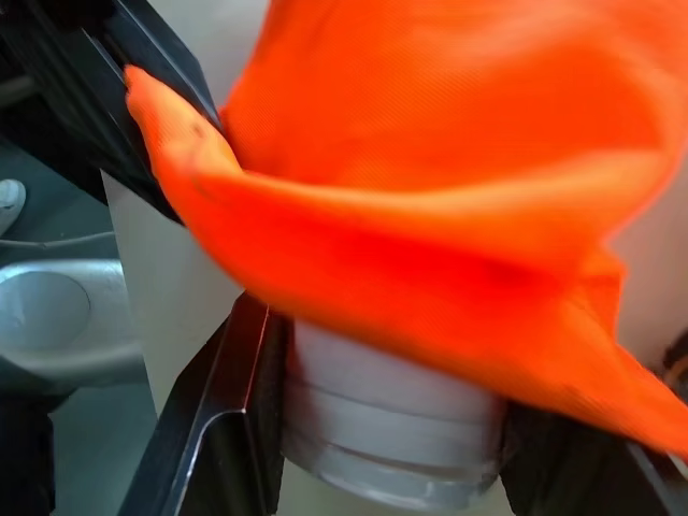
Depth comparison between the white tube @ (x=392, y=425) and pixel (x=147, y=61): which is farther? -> pixel (x=147, y=61)
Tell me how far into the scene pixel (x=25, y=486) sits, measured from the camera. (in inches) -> about 8.9 in
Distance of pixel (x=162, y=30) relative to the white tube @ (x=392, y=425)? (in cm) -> about 10.1 cm
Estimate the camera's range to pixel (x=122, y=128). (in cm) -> about 8.6 cm
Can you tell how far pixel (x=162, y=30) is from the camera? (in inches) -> about 4.0 in
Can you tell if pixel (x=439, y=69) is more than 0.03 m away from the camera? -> yep
